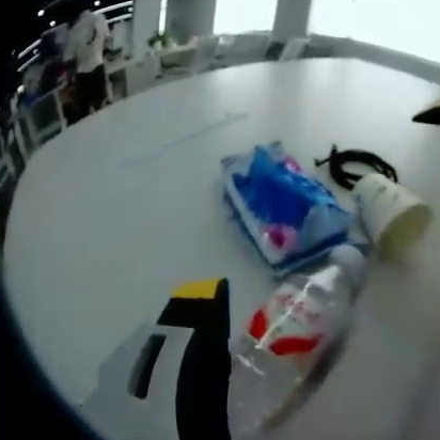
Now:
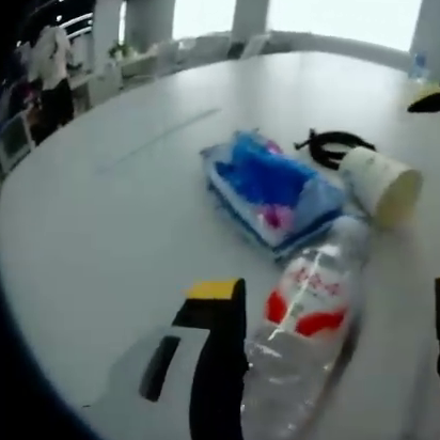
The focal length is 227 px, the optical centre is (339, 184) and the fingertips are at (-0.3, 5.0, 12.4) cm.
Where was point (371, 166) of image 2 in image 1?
[381, 194]
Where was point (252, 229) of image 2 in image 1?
[257, 245]
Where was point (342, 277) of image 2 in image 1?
[325, 307]
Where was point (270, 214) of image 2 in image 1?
[276, 232]
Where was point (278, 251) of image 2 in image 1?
[276, 270]
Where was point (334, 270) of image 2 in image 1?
[319, 300]
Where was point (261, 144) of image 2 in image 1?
[278, 160]
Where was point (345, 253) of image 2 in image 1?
[335, 283]
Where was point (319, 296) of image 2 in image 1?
[299, 321]
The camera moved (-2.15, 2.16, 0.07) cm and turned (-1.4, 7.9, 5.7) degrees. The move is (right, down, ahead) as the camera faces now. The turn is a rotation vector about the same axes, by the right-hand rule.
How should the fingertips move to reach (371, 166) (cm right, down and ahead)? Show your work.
Match in image 1: (381, 194)
Lens distortion: small
Without the rotation = (381, 194) rotated by (1.4, -7.9, -5.7) degrees = (350, 186)
Parallax in x = 350 - 371 = -21 px
Pixels from centre = 350 - 339 = 11 px
Depth = (focal length * move right - pixels from centre * move ahead) / parallax = (227 * (-2.15) - 11 * 0.07) / (-21) = (-488.05 - 0.77) / (-21) = -488.82 / (-21) = 23.3 cm
Right of the camera = (x - centre x) * depth / focal length = (371 - 339) * 23.3 / 227 = 3.3 cm
Down from the camera = (y - centre y) * depth / focal length = (166 - 184) * 23.3 / 227 = -1.8 cm
From the fingertips = (right, down, depth) - fingertips = (3.3, -1.8, 23.3) - (-0.3, 5.0, 12.4) = (3.6, -6.8, 10.9) cm
Between the fingers? no
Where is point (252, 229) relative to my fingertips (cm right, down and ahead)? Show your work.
Match in image 1: (257, 245)
Lens distortion: small
Without the rotation = (257, 245) rotated by (1.4, -7.9, -5.7) degrees = (227, 252)
Parallax in x = 227 - 252 = -25 px
Pixels from centre = 227 - 339 = -112 px
Depth = (focal length * move right - pixels from centre * move ahead) / parallax = (227 * (-2.15) - (-112) * 0.07) / (-25) = (-488.05 - (-7.84)) / (-25) = -480.21 / (-25) = 19.2 cm
Right of the camera ≈ -7.8 cm
Down from the camera ≈ 4.0 cm
From the fingertips = (right, down, depth) - fingertips = (-7.8, 4.0, 19.2) - (-0.3, 5.0, 12.4) = (-7.5, -1.0, 6.8) cm
Between the fingers? no
